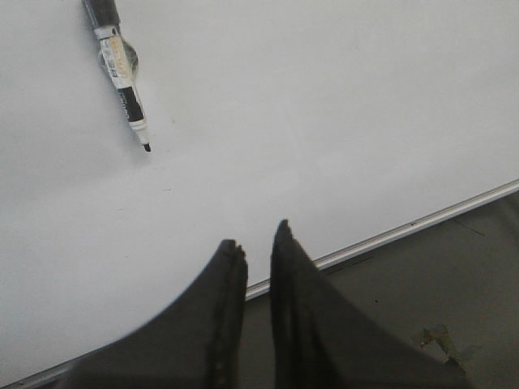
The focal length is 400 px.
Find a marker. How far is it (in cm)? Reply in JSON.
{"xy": [110, 52], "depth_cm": 30.5}
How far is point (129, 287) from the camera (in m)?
0.42
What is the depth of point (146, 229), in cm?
40.2
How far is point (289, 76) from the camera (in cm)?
38.0
